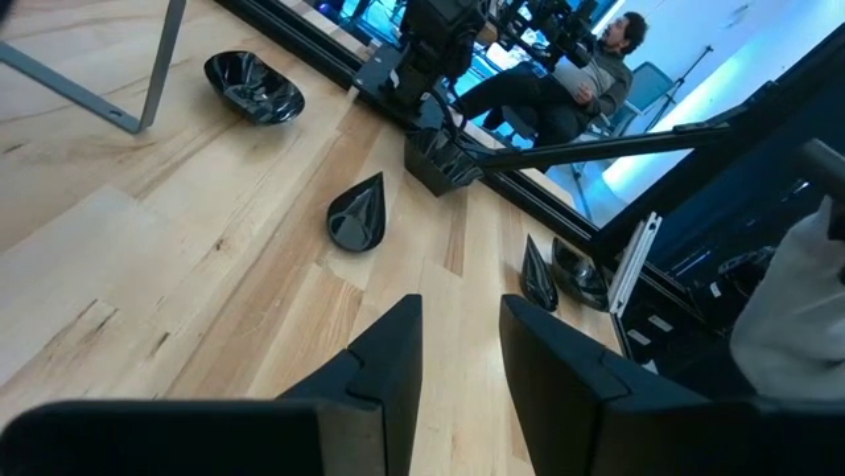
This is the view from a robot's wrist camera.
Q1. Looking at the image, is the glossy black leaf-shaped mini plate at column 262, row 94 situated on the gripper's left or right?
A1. From what I can see, left.

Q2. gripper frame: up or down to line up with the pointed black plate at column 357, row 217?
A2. Move down.

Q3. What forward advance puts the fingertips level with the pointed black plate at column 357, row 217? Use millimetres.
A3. 238 millimetres in the pointing direction.

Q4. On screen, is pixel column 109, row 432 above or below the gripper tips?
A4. Pixel column 109, row 432 appears below the gripper tips in the shot.

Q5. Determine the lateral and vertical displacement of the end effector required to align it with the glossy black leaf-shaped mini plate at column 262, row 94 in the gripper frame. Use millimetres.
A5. Go 157 millimetres left and 49 millimetres up.

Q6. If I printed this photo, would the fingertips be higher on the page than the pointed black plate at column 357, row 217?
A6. No.

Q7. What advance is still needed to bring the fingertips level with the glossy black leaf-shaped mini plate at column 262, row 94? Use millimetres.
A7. 306 millimetres or so.

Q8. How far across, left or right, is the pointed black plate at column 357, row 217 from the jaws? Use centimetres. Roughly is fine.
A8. My estimate is 7 centimetres left.

